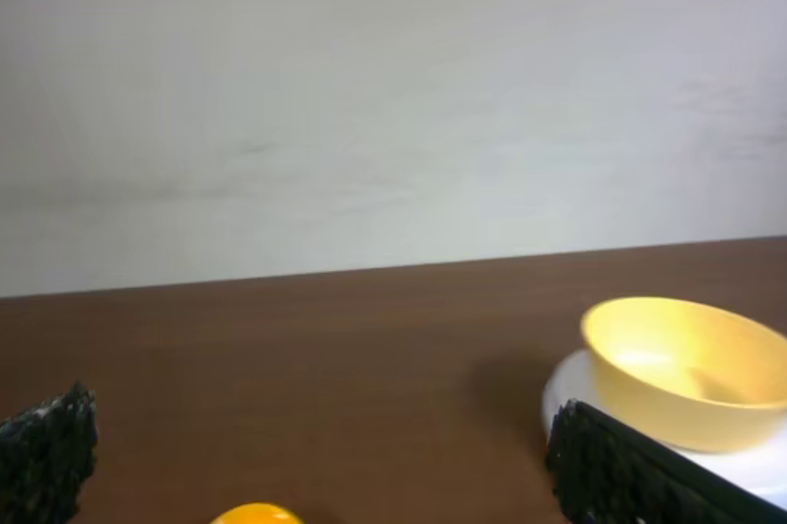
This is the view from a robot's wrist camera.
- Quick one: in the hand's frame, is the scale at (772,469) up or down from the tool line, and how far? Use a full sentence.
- For the arm to point straight at the scale at (772,469), its up/down shift in the tool frame is 16.2 cm down.
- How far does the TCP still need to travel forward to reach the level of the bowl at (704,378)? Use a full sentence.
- Ignoring sideways offset, the bowl at (704,378) is ahead of the fingertips along the gripper's axis by 19.7 cm.
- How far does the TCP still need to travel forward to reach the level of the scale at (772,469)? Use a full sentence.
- Ignoring sideways offset, the scale at (772,469) is ahead of the fingertips along the gripper's axis by 12.5 cm.
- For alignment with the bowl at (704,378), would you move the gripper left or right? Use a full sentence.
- To bring the tool in line with the bowl at (704,378), nudge it right.
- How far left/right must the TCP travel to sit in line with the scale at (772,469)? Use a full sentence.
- Seen from the wrist camera, the scale at (772,469) is offset from the fingertips by 25.1 cm right.
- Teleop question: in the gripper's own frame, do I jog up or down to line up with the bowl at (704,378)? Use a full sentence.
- In the gripper's own frame, pointing straight at the bowl at (704,378) requires the gripper to move down.
